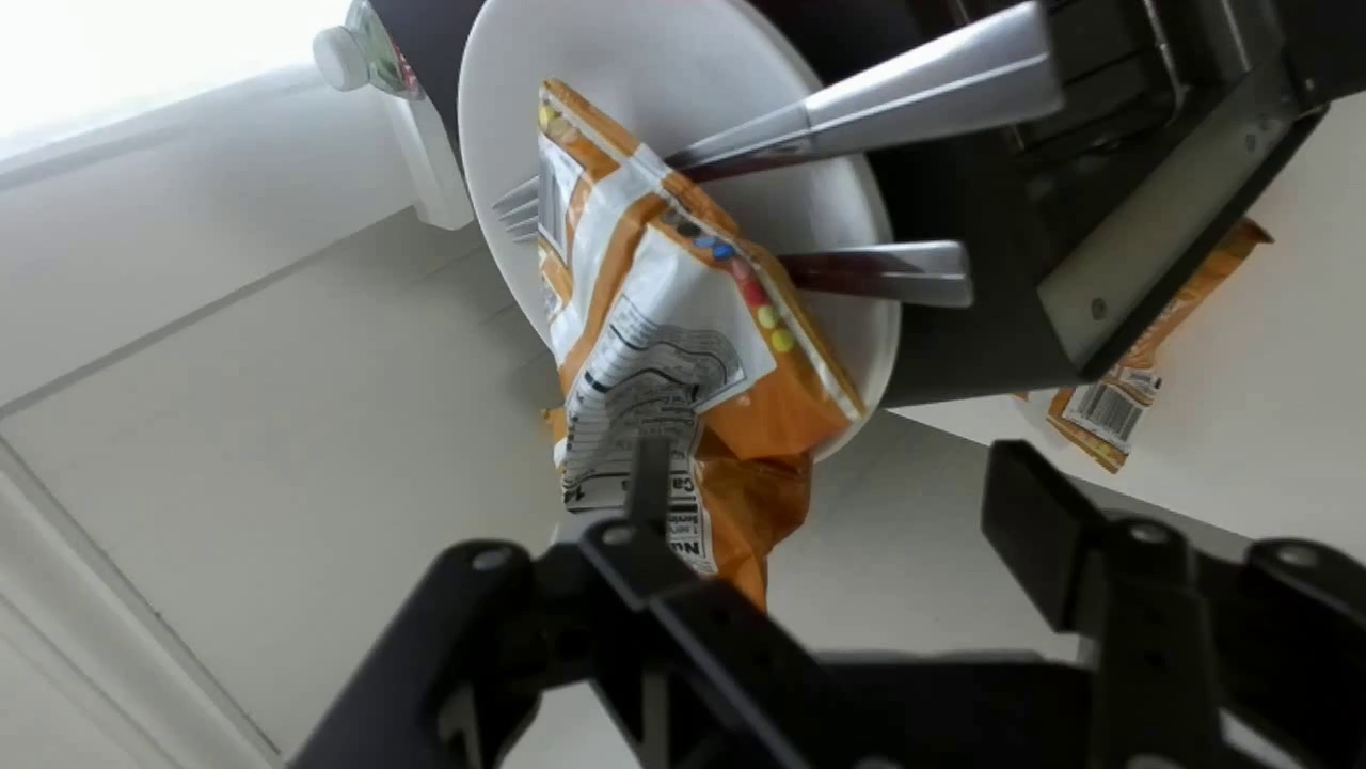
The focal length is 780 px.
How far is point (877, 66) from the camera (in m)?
0.16
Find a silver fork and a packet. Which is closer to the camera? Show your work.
Silver fork: pixel (969, 83), depth ≈ 14.9 cm
Packet: pixel (695, 361), depth ≈ 21.1 cm
Comparison: 14.9 < 21.1
Answer: silver fork
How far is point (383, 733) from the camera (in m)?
0.08
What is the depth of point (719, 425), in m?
0.21
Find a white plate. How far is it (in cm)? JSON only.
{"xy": [685, 65], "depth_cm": 19.9}
